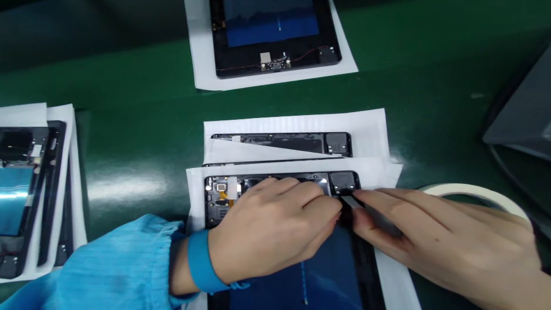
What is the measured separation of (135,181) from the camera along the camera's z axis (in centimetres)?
20.9

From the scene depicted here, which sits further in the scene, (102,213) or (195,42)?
(195,42)

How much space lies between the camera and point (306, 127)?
9.07 inches

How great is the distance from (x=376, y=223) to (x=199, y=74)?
29.2cm

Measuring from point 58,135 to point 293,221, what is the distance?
0.32m

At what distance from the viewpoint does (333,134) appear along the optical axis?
0.750ft

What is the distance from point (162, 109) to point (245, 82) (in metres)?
0.12

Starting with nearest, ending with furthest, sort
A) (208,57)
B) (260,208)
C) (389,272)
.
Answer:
(260,208) < (389,272) < (208,57)

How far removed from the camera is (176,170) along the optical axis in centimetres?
21.5

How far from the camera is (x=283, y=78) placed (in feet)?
0.80

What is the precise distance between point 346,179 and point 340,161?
2.4 centimetres

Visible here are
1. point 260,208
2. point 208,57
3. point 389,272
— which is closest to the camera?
point 260,208

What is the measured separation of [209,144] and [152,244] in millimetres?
141

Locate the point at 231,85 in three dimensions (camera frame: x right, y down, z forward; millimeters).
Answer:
(-57, -119, 237)

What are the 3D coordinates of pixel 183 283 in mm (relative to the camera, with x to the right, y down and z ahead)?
(-72, 134, 139)

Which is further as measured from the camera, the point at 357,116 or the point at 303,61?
the point at 303,61

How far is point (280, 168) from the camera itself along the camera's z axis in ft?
0.69

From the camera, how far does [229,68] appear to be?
0.24 metres

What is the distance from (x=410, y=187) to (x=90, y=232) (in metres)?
0.39

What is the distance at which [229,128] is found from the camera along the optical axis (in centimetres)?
22.4

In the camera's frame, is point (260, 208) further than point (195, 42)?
No

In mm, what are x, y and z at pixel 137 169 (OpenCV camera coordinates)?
(-176, 25, 213)

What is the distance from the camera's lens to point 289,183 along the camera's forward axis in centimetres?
17.8
